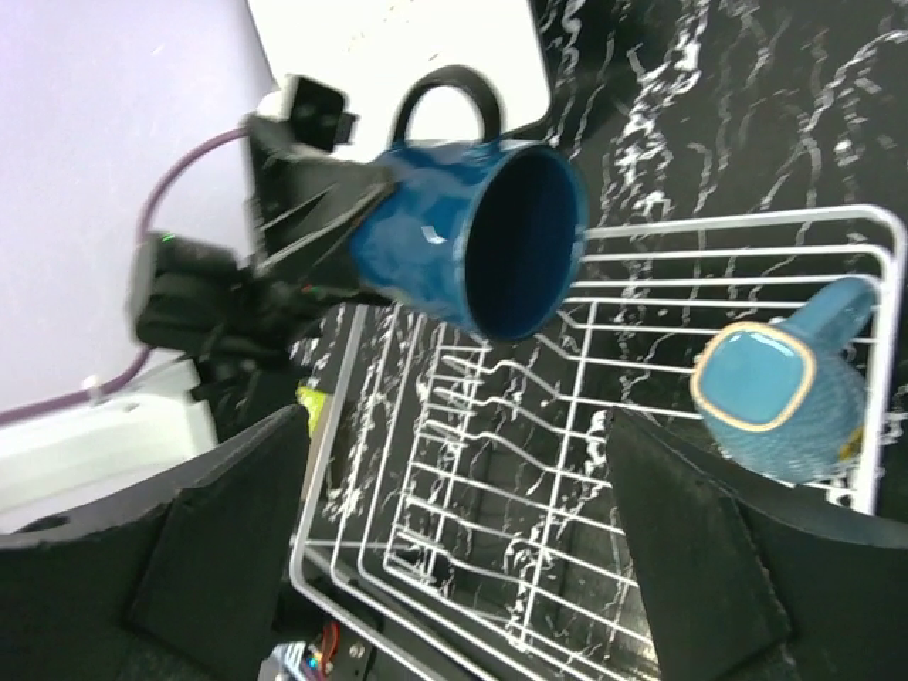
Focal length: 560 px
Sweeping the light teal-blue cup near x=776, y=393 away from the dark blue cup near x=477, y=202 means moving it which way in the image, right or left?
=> Right
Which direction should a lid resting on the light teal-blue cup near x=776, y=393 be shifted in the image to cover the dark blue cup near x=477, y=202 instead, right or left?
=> Left
